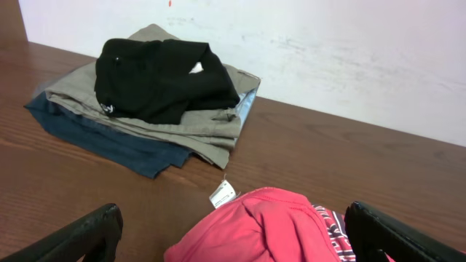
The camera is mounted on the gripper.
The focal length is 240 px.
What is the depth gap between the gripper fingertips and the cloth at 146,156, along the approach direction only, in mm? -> 206 millimeters.
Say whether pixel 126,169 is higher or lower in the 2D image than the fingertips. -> Pixel 126,169 is higher in the 2D image.
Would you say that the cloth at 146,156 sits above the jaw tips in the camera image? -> Yes.
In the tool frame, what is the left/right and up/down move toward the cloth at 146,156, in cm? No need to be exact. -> To line the gripper up with the cloth at 146,156 in its own frame, it should move 12 centimeters left and 10 centimeters down.
